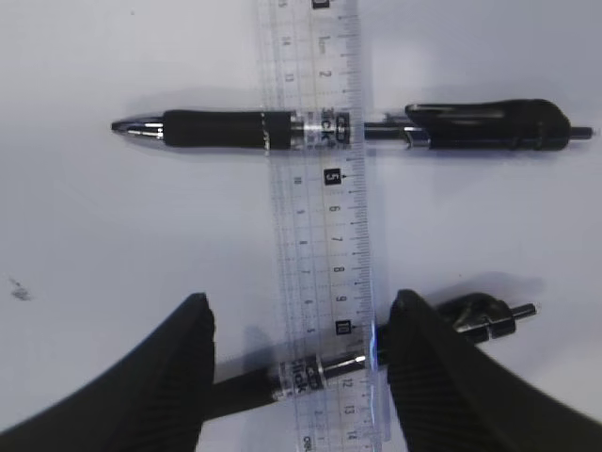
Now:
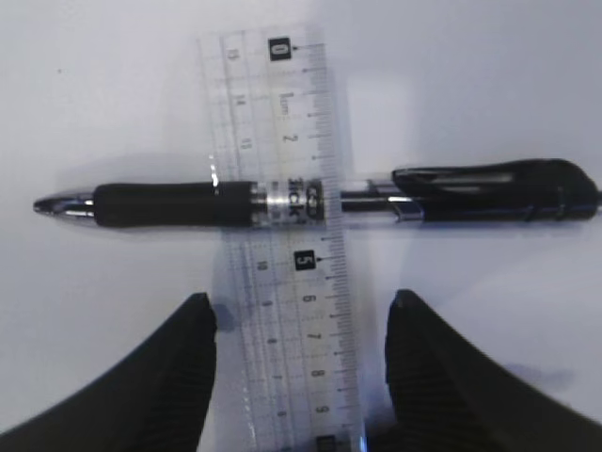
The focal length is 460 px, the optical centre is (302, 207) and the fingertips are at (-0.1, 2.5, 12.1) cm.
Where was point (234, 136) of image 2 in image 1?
[280, 71]
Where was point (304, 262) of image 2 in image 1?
[331, 178]
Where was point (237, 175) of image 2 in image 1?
[280, 104]
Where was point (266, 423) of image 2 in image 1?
[296, 309]
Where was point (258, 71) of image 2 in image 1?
[301, 17]
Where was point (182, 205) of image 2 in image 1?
[236, 129]
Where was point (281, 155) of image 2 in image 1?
[317, 88]
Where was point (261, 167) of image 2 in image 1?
[301, 97]
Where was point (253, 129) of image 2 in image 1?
[295, 66]
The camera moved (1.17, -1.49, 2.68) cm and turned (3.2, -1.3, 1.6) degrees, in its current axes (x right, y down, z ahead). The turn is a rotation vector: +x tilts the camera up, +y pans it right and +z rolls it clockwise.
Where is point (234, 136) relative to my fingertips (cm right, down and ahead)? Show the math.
In image 1: (280, 71)
Lens distortion: small
Without the rotation = (280, 71) rotated by (-3.2, 1.3, -1.6) degrees = (287, 99)
Disparity in x = 287 - 234 = 53 px
Pixels from centre = 287 - 302 = -15 px
Depth = (focal length * move right - pixels from centre * move ahead) / disparity = (460 * 1.17 - (-15) * 2.68) / 53 = (538.2 - (-40.2)) / 53 = 578.4 / 53 = 10.9 cm
Right of the camera = (x - centre x) * depth / focal length = (234 - 302) * 10.9 / 460 = -1.6 cm
Down from the camera = (y - centre y) * depth / focal length = (136 - 207) * 10.9 / 460 = -1.7 cm
Offset = (right, down, depth) - fingertips = (-1.6, -1.7, 10.9) - (-0.1, 2.5, 12.1) = (-1.5, -4.2, -1.2) cm
Is that point where the fingertips would close? no
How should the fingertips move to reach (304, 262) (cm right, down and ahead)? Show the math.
In image 1: (331, 178)
Lens distortion: small
Without the rotation = (331, 178) rotated by (-3.2, 1.3, -1.6) degrees = (341, 203)
Disparity in y = 203 - 262 = -59 px
Pixels from centre = 203 - 207 = -4 px
Depth = (focal length * move down - pixels from centre * move ahead) / disparity = (460 * (-1.49) - (-4) * 2.68) / (-59) = (-685.4 - (-10.72)) / (-59) = -674.68 / (-59) = 11.4 cm
Right of the camera = (x - centre x) * depth / focal length = (304 - 302) * 11.4 / 460 = 0.0 cm
Down from the camera = (y - centre y) * depth / focal length = (262 - 207) * 11.4 / 460 = 1.4 cm
Offset = (right, down, depth) - fingertips = (0.0, 1.4, 11.4) - (-0.1, 2.5, 12.1) = (0.1, -1.1, -0.7) cm
Is that point where the fingertips would close? maybe
